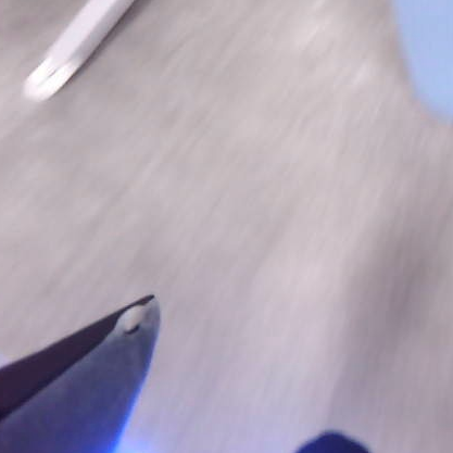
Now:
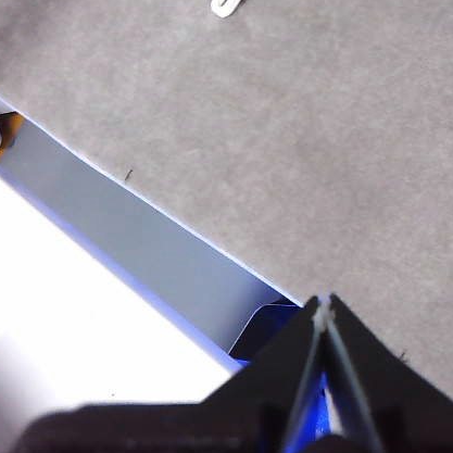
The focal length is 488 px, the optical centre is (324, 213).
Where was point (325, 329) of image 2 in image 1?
on the gripper
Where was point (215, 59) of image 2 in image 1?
[32, 145]
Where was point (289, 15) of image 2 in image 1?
[131, 99]
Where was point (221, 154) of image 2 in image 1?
[29, 272]
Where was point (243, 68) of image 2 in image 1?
[68, 160]
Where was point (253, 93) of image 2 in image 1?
[79, 193]
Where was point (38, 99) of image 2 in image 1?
out of view
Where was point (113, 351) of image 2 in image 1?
out of view
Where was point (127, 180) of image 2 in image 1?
out of view
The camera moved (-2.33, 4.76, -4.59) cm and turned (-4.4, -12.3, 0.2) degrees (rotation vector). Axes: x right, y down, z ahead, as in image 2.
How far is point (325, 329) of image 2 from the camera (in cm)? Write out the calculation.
In image 1: it moves with the camera, so can't triangulate
Estimated depth ≈ 11.3 cm
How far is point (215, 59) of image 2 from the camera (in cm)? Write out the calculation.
In image 1: (32, 145)
Lens distortion: small
With the camera's turn undone = (32, 145) rotated by (4.4, 12.3, -0.2) degrees = (157, 115)
Shift in x = 157 − 215 = -58 px
Pixels from centre = 157 − 324 = -167 px
Depth = (focal length × move right − pixels from centre × move ahead) ÷ shift = (488 × (-2.33) − (-167) × (-4.59)) ÷ (-58) = (-1137.04 − 766.53) ÷ (-58) = -1903.57 ÷ (-58) = 32.8 cm
